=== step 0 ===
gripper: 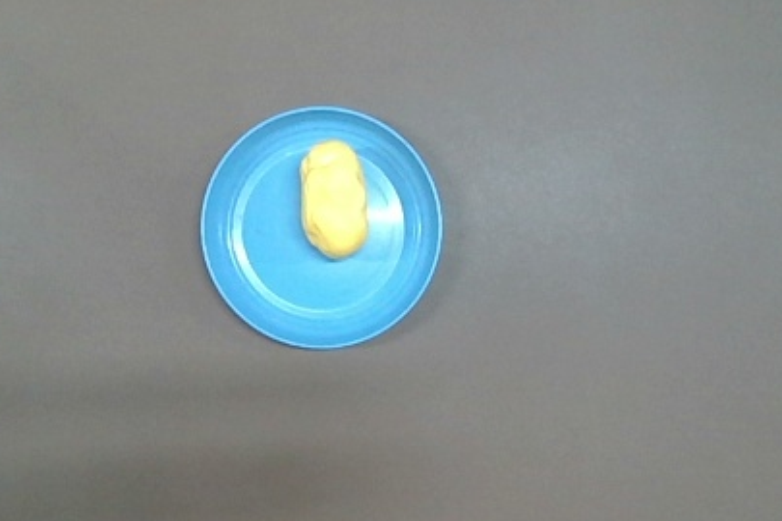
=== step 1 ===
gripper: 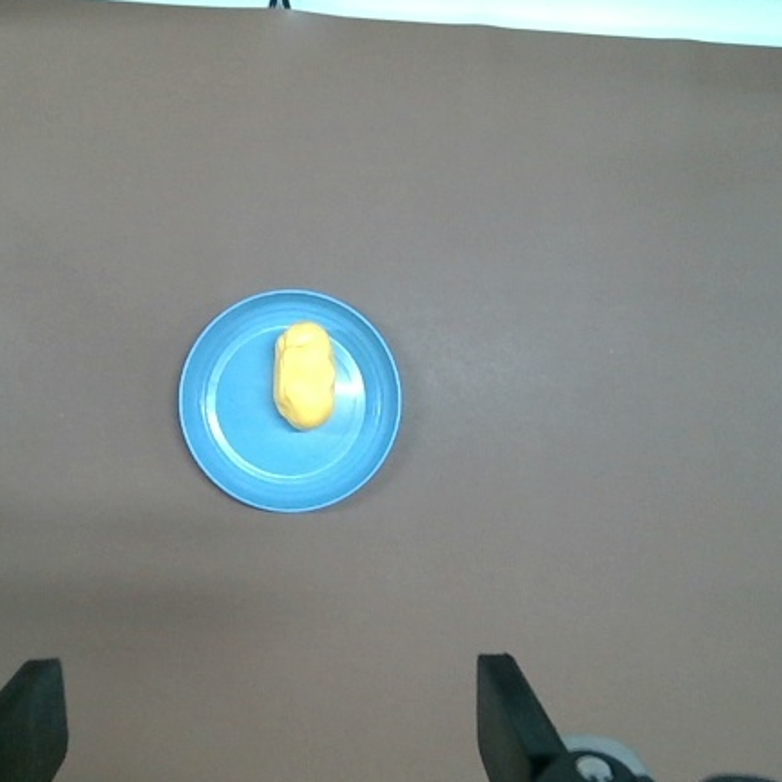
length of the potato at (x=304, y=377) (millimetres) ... 93
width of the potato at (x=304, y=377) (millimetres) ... 54
